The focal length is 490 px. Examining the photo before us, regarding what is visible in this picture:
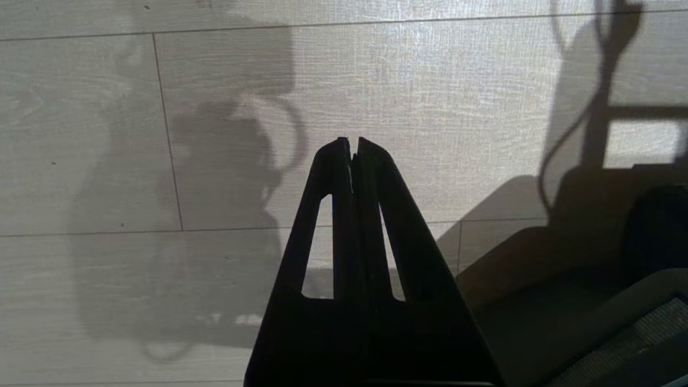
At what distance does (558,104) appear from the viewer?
457mm

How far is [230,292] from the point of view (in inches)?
20.42

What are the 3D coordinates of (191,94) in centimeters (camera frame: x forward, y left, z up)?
(43.5, 14.0, 9.2)

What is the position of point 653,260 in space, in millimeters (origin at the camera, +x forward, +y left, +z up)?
(460, -281, -61)

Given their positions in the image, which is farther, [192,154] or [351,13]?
[192,154]

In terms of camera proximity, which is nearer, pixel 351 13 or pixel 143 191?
pixel 351 13

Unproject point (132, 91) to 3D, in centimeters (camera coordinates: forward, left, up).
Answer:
(43.1, 19.5, 9.5)

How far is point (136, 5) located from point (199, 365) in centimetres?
39.3

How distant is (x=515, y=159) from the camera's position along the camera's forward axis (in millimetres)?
477

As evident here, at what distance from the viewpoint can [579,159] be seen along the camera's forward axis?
0.48 metres

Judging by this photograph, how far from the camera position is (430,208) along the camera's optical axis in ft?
1.61

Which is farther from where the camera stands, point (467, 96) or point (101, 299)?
point (101, 299)

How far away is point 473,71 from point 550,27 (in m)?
0.07

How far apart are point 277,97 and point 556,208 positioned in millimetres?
298

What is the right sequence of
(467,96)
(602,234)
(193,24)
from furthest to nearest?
(602,234) → (467,96) → (193,24)

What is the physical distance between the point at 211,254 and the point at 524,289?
32.9 cm

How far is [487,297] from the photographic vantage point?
0.54 meters

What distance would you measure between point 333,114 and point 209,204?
0.15m

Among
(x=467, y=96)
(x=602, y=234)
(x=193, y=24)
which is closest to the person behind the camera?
(x=193, y=24)

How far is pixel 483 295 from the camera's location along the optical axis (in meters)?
0.53

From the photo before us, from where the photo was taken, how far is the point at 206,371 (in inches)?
22.00

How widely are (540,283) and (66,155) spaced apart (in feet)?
1.63

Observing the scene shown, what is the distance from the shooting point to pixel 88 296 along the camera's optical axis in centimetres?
51.3
